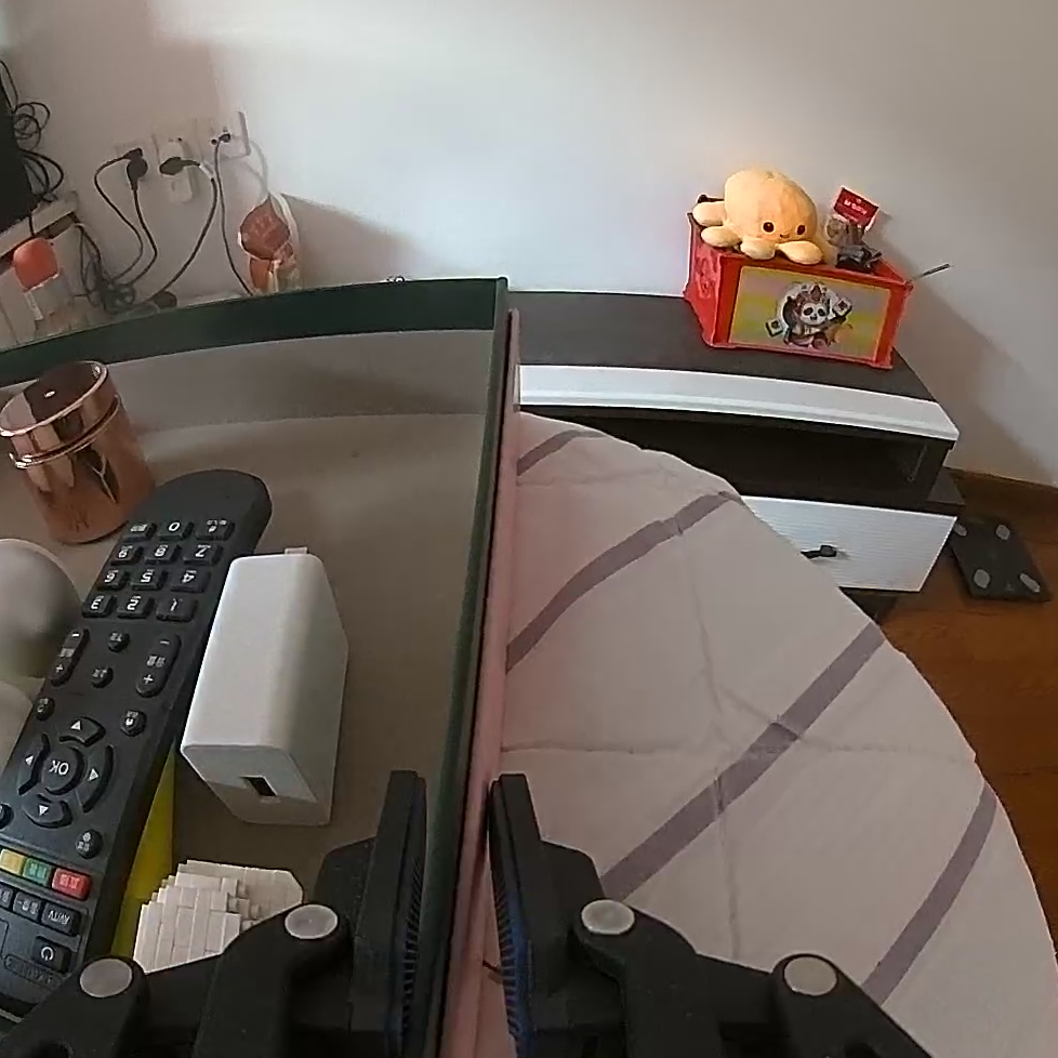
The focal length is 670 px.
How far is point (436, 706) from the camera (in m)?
0.159
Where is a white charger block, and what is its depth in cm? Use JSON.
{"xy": [268, 696], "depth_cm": 12.1}
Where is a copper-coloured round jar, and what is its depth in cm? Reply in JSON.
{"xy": [64, 426], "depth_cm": 18.4}
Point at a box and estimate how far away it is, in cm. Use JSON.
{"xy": [767, 304], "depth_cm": 80.5}
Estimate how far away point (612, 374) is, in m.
0.839
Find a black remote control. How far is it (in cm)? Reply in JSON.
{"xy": [52, 857], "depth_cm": 11.1}
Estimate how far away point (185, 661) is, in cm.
13.9
